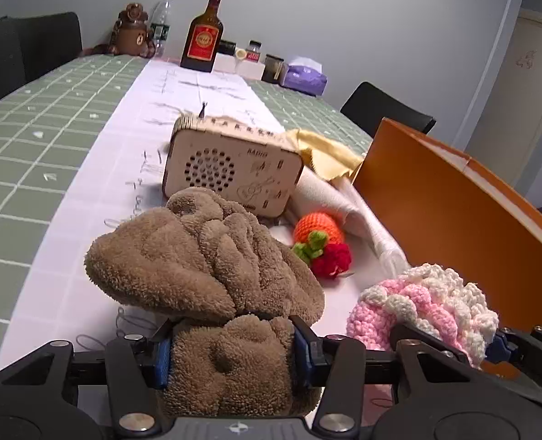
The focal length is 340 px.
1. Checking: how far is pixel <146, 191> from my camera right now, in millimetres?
Close to 293mm.
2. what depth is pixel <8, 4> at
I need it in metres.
Looks like 0.727m.
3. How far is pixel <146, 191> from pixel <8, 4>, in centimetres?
Approximately 115.9cm.
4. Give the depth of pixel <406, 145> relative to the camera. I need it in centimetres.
Maybe 34.3cm.
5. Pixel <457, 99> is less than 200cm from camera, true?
yes
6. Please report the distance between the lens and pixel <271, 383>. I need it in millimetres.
The camera is 106mm from pixel <271, 383>.
